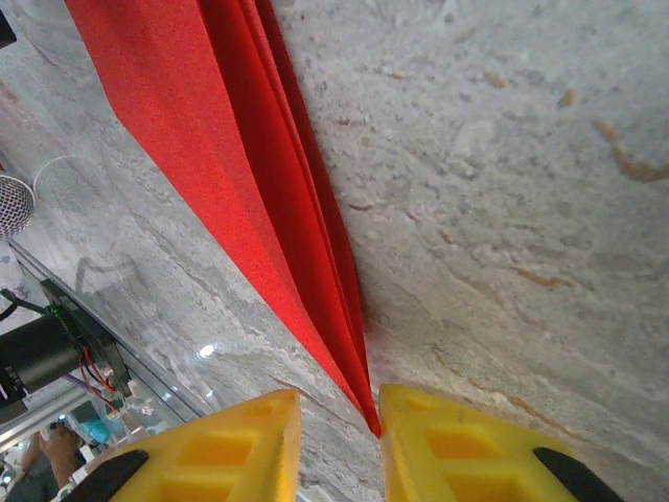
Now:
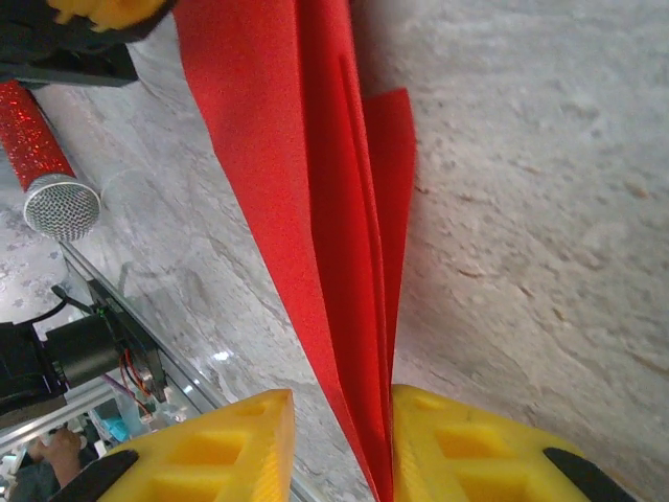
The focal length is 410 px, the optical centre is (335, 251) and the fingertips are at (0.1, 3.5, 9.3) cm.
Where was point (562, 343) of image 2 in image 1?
[454, 268]
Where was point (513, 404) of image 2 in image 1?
[421, 343]
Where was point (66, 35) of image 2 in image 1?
out of view
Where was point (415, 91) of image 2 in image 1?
[278, 5]
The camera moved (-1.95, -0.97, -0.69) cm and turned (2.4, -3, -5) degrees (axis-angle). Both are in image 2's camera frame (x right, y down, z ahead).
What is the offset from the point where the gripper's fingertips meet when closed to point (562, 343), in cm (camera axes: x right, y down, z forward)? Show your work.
Same point in image 1: (454, 268)
Lens distortion: small
Without the rotation = (454, 268) rotated by (-2.4, 3, 5) degrees = (475, 297)
Disparity in x = 475 - 562 = -87 px
Pixels from centre = 475 - 335 = 140 px
Depth = (focal length * move right - pixels from centre * move ahead) / disparity = (410 * (-1.95) - 140 * (-0.69)) / (-87) = (-799.5 - (-96.6)) / (-87) = -702.9 / (-87) = 8.1 cm
Right of the camera = (x - centre x) * depth / focal length = (562 - 335) * 8.1 / 410 = 4.5 cm
Down from the camera = (y - centre y) * depth / focal length = (343 - 251) * 8.1 / 410 = 1.8 cm
From the fingertips = (right, down, depth) - fingertips = (4.5, 1.8, 8.1) - (0.1, 3.5, 9.3) = (4.4, -1.7, -1.2) cm
Between the fingers? no
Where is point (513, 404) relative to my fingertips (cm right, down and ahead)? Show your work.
Same point in image 1: (421, 343)
Lens distortion: small
Without the rotation = (421, 343) rotated by (-2.4, 3, 5) degrees = (435, 371)
Disparity in x = 435 - 513 = -78 px
Pixels from centre = 435 - 335 = 100 px
Depth = (focal length * move right - pixels from centre * move ahead) / disparity = (410 * (-1.95) - 100 * (-0.69)) / (-78) = (-799.5 - (-69)) / (-78) = -730.5 / (-78) = 9.4 cm
Right of the camera = (x - centre x) * depth / focal length = (513 - 335) * 9.4 / 410 = 4.1 cm
Down from the camera = (y - centre y) * depth / focal length = (404 - 251) * 9.4 / 410 = 3.5 cm
From the fingertips = (right, down, depth) - fingertips = (4.1, 3.5, 9.4) - (0.1, 3.5, 9.3) = (4.0, 0.0, 0.1) cm
Between the fingers? maybe
